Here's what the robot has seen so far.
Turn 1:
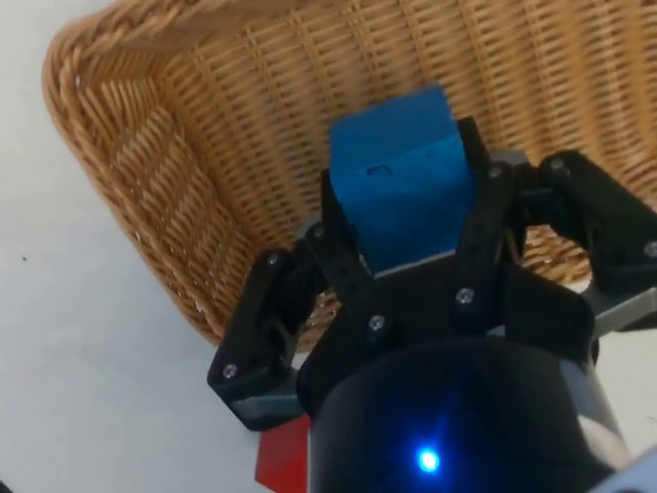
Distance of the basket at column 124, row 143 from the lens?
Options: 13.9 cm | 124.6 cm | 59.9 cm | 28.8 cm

28.8 cm

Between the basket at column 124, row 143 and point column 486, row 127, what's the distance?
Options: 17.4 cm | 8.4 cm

17.4 cm

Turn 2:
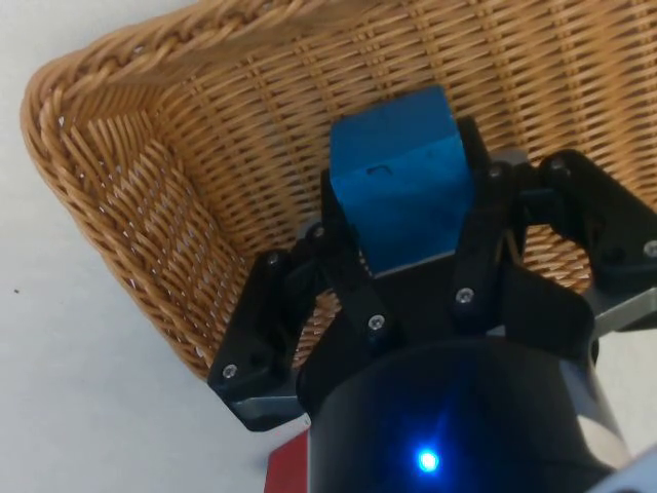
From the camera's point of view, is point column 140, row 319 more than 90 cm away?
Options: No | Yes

No

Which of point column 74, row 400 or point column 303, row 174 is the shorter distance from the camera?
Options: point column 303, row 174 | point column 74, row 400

point column 303, row 174

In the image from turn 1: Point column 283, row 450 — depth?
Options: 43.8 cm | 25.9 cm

43.8 cm

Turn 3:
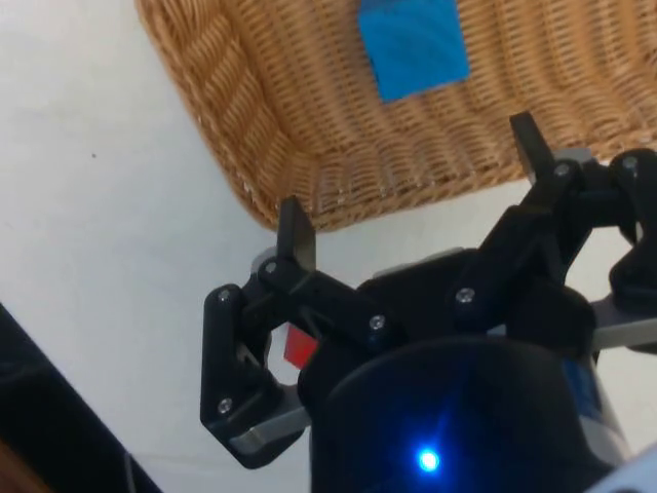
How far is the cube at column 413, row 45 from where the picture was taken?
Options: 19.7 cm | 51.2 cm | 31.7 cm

31.7 cm

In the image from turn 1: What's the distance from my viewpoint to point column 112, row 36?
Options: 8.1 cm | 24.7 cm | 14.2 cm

24.7 cm

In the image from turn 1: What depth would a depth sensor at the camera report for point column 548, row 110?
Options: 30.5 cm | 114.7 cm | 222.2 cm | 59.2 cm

30.5 cm

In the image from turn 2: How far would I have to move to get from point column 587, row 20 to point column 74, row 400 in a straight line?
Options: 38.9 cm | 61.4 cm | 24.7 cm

38.9 cm

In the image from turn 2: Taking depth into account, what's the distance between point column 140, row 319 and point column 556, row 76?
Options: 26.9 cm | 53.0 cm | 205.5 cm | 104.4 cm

26.9 cm

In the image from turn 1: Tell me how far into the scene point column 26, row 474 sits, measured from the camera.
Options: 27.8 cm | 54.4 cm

54.4 cm

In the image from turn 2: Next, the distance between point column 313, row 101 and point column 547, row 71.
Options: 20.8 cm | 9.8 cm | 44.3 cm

9.8 cm

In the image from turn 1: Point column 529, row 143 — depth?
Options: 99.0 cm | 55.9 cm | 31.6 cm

31.6 cm

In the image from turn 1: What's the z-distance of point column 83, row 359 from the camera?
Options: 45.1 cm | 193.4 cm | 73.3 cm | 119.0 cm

45.1 cm

